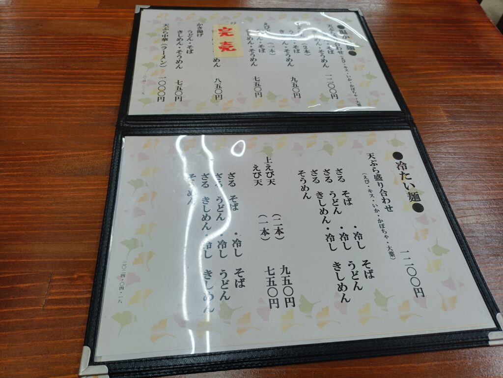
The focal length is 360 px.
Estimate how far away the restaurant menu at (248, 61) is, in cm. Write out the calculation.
Opposite edges: (133, 67), (379, 62)
Actual size ≈ 30.3 cm
Size in the image = √((379 − 133)² + (67 − 62)²) = 246 px
Distance = focal length × actual size ÷ size in the image = 360 × 30.3 ÷ 246 = 44.3 cm
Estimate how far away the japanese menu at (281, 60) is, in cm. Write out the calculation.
Opposite edges: (134, 63), (377, 58)
Actual size ≈ 30.0 cm
Size in the image = √((377 − 134)² + (63 − 58)²) = 243 px
Distance = focal length × actual size ÷ size in the image = 360 × 30.0 ÷ 243 = 44.4 cm
